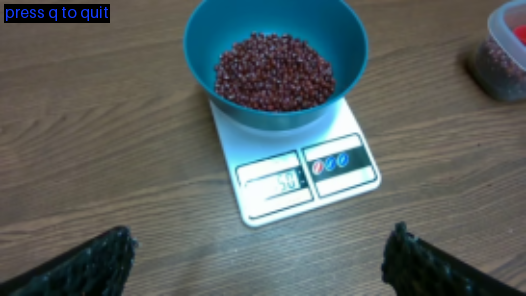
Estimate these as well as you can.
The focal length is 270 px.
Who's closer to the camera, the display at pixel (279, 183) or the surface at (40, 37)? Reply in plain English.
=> It looks like the display at pixel (279, 183) is nearer.
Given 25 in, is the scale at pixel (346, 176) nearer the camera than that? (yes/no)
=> yes
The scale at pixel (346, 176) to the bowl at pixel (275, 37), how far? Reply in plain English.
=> Looks like 7.0 in.
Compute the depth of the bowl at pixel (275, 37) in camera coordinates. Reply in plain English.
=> About 12.4 in from the camera.
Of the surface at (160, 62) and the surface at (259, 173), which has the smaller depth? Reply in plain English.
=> Closer: the surface at (259, 173)
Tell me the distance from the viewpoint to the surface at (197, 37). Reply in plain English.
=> About 10.1 in.
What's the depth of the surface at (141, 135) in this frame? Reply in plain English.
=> It's roughly 12.2 in from the lens.
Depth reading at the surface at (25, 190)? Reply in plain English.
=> Looks like 11.0 in.
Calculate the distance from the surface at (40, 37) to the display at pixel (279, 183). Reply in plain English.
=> Approximately 15.5 in.
